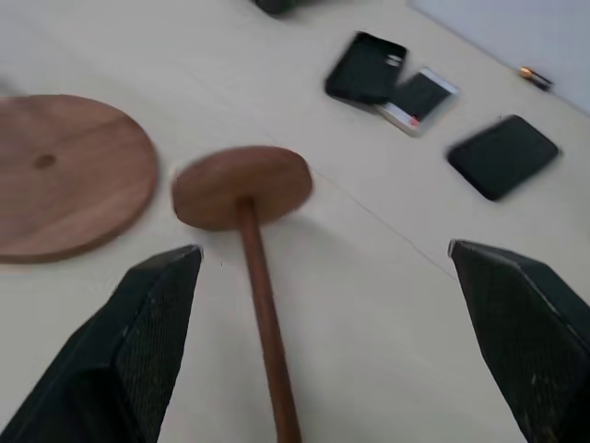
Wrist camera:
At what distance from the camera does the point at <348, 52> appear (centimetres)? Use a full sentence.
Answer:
The point at <348, 52> is at a depth of 43.7 centimetres.
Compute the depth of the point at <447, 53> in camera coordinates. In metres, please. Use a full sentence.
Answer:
In camera coordinates, the point at <447, 53> has a depth of 0.505 metres.
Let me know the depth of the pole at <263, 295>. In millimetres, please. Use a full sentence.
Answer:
The distance between the lens and the pole at <263, 295> is 206 millimetres.
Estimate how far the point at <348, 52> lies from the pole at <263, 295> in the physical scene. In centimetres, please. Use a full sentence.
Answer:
In the real scene, the pole at <263, 295> and the point at <348, 52> are separated by 34.8 centimetres, point to point.
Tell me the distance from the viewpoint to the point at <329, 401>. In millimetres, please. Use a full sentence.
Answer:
From the lens, the point at <329, 401> is about 216 millimetres away.
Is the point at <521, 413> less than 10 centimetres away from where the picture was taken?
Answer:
yes
